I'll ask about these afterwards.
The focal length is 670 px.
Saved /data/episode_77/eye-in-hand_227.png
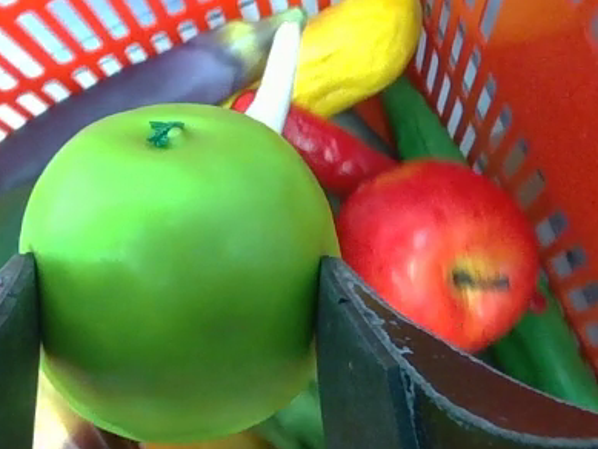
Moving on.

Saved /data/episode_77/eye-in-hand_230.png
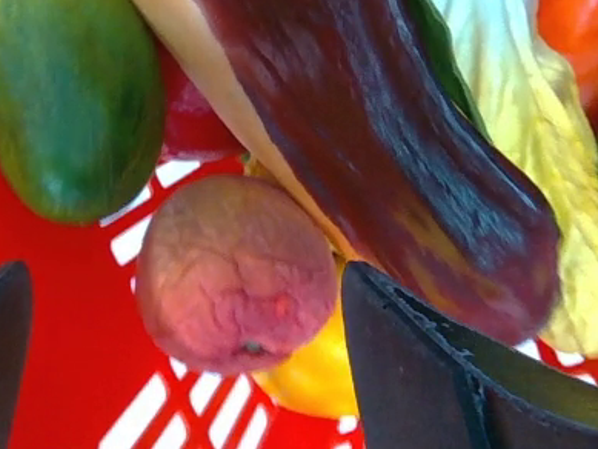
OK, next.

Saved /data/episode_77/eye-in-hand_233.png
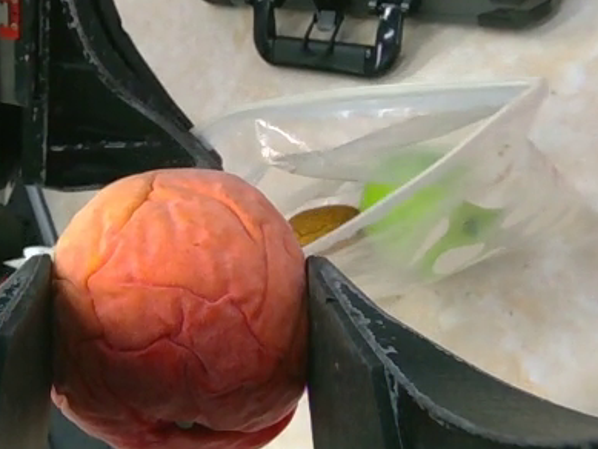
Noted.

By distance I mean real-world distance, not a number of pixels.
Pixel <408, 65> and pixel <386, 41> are 32 mm apart.
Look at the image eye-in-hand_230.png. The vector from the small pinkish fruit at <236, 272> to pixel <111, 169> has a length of 48 mm.
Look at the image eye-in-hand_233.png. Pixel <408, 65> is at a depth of 540 mm.
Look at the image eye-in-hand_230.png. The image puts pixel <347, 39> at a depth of 139 mm.
